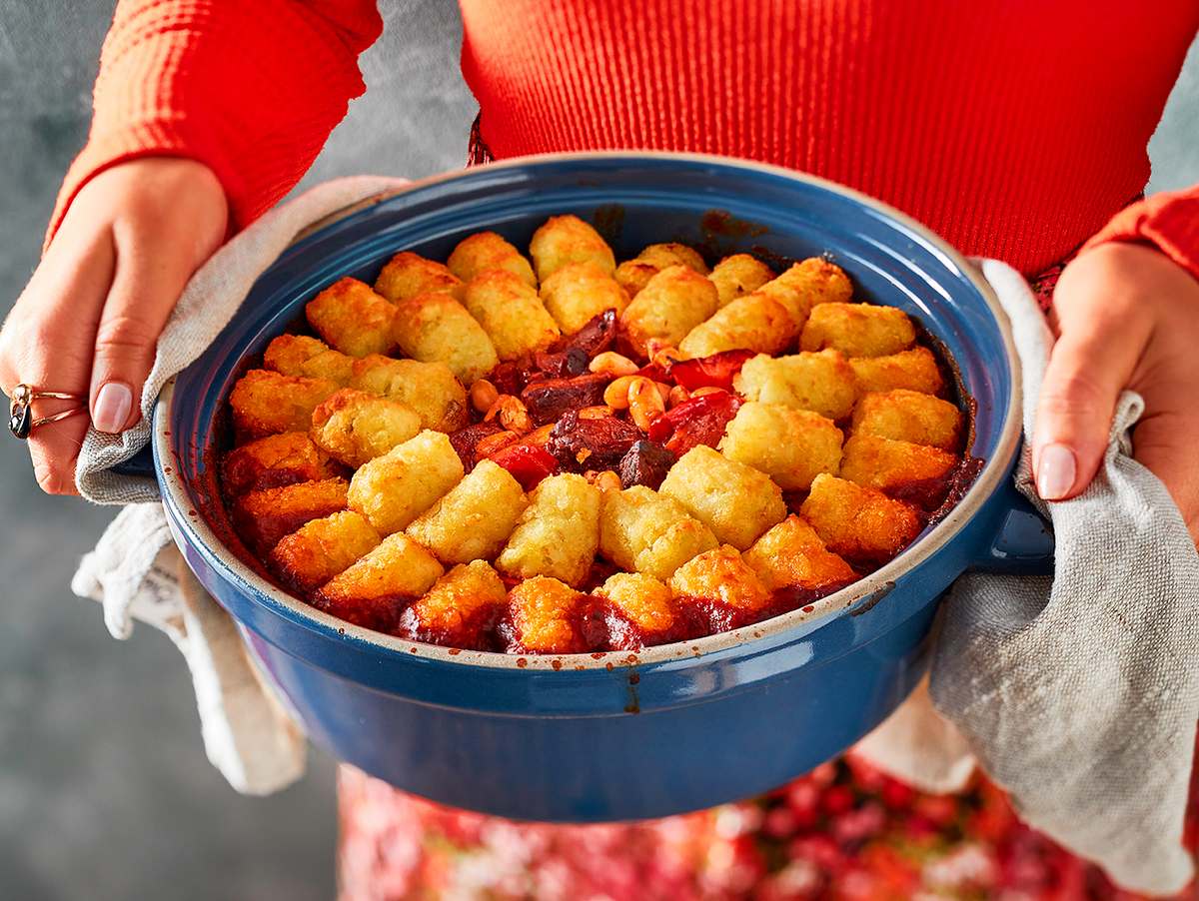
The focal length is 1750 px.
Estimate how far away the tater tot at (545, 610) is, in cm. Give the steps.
Edges: (505, 614), (579, 614)
Actual span: about 2.0 cm
Span in the image = 579 - 505 = 74 px
Distance from the camera = focal length * actual span / span in the image = 1750 * 2.0 / 74 = 47.3 cm
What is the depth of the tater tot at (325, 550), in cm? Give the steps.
Edges: (279, 578), (364, 518)
Actual span: about 3.0 cm
Span in the image = sqrt((364 - 279)^2 + (578 - 518)^2) = 104 px
Distance from the camera = focal length * actual span / span in the image = 1750 * 3.0 / 104 = 50.5 cm
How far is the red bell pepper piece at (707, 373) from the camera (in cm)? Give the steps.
Edges: (668, 371), (756, 353)
Actual span: about 2.9 cm
Span in the image = sqrt((756 - 668)^2 + (371 - 353)^2) = 90 px
Distance from the camera = focal length * actual span / span in the image = 1750 * 2.9 / 90 = 56.4 cm
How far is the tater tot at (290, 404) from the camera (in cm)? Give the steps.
Edges: (232, 389), (337, 389)
Actual span: about 3.3 cm
Span in the image = 337 - 232 = 105 px
Distance from the camera = focal length * actual span / span in the image = 1750 * 3.3 / 105 = 55.0 cm
